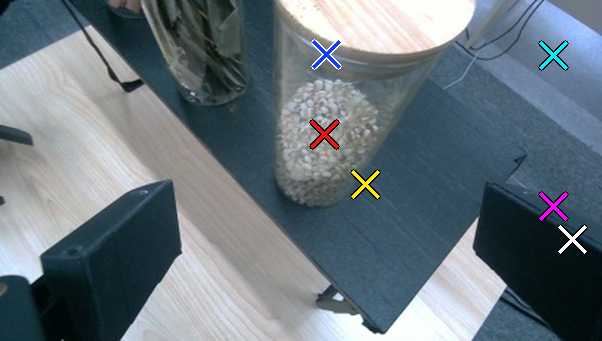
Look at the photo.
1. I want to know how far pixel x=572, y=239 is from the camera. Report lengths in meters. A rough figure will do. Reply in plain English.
Close to 0.06 m.
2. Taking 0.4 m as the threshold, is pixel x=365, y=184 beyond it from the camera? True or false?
False
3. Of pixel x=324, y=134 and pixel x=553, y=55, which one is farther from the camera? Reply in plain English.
Pixel x=553, y=55 is further away.
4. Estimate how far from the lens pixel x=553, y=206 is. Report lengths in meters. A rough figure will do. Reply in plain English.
Around 0.07 m.
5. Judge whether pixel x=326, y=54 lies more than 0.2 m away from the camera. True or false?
False
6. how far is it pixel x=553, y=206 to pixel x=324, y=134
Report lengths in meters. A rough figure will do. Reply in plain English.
0.09 m or so.
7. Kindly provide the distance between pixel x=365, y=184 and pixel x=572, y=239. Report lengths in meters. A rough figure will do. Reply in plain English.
Around 0.18 m.
